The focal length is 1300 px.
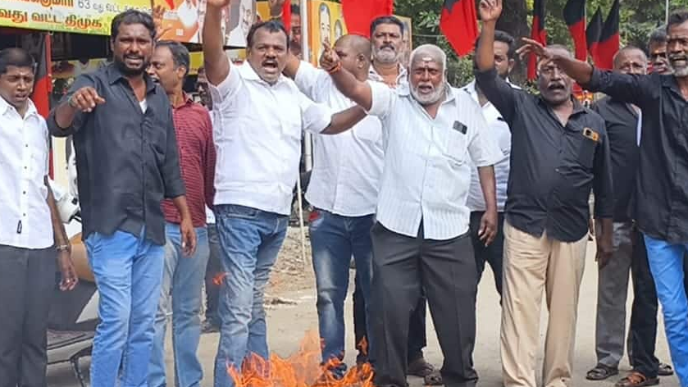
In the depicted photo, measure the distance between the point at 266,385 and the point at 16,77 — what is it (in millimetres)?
2182

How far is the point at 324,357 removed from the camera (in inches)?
306

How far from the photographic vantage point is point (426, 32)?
25.8 m

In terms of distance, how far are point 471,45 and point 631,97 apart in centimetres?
618

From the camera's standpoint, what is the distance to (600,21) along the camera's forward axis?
2146 centimetres

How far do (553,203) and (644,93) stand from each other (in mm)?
804

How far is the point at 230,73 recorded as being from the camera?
676 cm

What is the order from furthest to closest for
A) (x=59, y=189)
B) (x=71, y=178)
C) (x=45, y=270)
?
(x=71, y=178) > (x=59, y=189) > (x=45, y=270)

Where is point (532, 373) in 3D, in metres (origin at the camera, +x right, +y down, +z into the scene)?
(1.09, 1.04, 7.52)

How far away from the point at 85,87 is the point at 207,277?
145 inches

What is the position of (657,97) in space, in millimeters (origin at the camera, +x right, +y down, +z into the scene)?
(1747, -536, 7340)

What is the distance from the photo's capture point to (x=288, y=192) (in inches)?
277

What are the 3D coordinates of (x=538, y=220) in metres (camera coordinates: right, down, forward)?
(1.12, 0.15, 7.54)

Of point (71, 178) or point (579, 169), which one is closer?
point (579, 169)

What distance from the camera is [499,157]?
7467 millimetres

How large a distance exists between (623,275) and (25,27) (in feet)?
20.3

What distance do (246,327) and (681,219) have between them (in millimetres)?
2468

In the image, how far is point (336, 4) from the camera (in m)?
14.9

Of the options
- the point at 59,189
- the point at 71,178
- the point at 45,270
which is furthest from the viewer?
the point at 71,178

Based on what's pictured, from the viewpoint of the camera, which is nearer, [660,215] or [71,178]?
[660,215]

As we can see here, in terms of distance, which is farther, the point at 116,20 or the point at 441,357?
the point at 441,357

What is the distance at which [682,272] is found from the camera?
7387 mm

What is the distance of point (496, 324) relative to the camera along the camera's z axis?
1023cm
